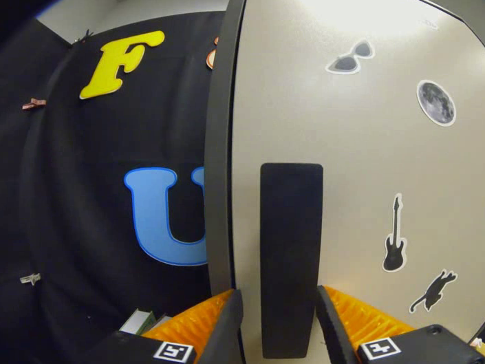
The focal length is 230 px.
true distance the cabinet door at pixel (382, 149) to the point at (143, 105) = 0.63 metres
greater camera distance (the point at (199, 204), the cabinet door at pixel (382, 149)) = The point at (199, 204)
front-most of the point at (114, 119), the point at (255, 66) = The point at (255, 66)
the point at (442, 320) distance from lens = 0.11 metres
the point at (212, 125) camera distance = 0.14 metres
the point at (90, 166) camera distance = 0.55 metres
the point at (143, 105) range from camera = 0.57 metres
